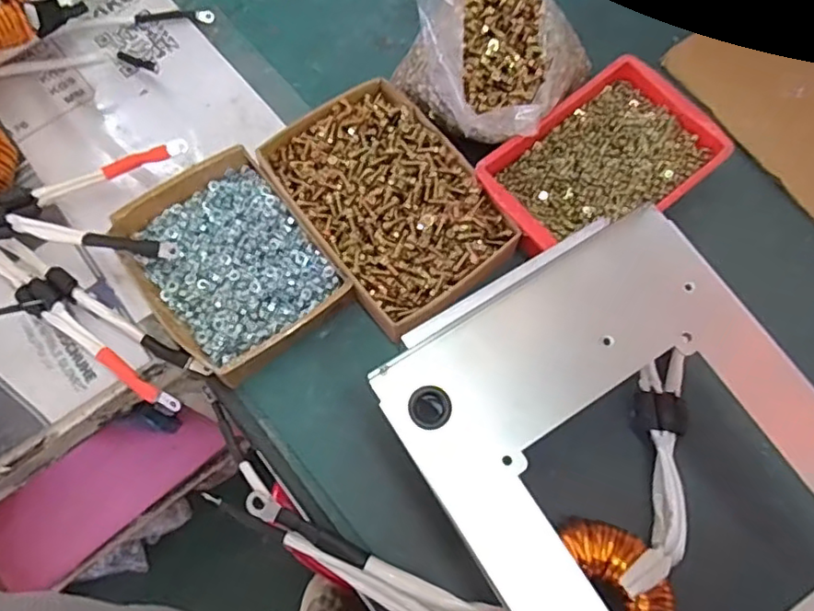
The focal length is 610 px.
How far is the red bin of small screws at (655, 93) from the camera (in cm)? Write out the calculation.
Opposite edges: (521, 247), (704, 111)
Actual span ≈ 20.6 cm
Apparent span = √((704 - 521)² + (247 - 111)²) = 228 px
Distance = focal length · actual span / apparent span = 610 · 20.6 / 228 = 55.1 cm
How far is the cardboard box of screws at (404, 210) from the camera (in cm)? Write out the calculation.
Opposite edges: (319, 107), (460, 298)
Actual span ≈ 21.5 cm
Apparent span = √((460 - 319)² + (298 - 107)²) = 237 px
Distance = focal length · actual span / apparent span = 610 · 21.5 / 237 = 55.3 cm
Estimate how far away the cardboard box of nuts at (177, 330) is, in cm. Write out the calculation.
Opposite edges: (165, 180), (289, 346)
Actual span ≈ 18.1 cm
Apparent span = √((289 - 165)² + (346 - 180)²) = 207 px
Distance = focal length · actual span / apparent span = 610 · 18.1 / 207 = 53.3 cm
